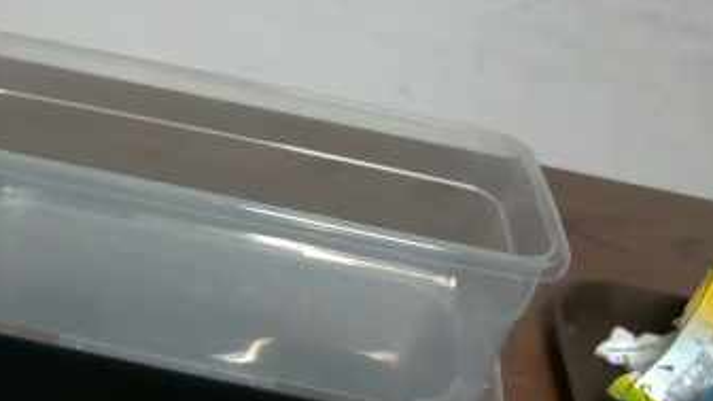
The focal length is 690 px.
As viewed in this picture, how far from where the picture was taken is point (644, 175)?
63.5 centimetres

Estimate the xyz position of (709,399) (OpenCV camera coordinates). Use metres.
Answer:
(0.159, 0.090, 0.319)

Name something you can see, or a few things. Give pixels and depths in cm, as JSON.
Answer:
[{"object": "yellow-green snack wrapper", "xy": [701, 344], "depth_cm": 36.2}]

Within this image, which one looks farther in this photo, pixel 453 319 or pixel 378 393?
pixel 378 393

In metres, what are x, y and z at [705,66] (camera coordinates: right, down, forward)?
(0.282, -0.108, 0.586)

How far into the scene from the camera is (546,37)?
58.0 centimetres

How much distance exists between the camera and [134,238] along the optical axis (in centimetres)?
28.9

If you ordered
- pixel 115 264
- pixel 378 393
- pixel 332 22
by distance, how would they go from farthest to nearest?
pixel 332 22, pixel 378 393, pixel 115 264

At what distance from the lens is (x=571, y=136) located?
2.035ft

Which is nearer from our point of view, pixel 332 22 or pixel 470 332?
pixel 470 332

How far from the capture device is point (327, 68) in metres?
0.602

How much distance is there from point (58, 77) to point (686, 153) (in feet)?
1.695

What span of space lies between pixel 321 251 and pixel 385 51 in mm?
342

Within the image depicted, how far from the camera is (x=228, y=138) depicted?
1.248 ft

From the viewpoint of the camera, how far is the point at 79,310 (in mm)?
313

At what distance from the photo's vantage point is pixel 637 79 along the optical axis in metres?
0.593

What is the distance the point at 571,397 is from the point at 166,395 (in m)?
0.207

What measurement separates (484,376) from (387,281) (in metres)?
0.074
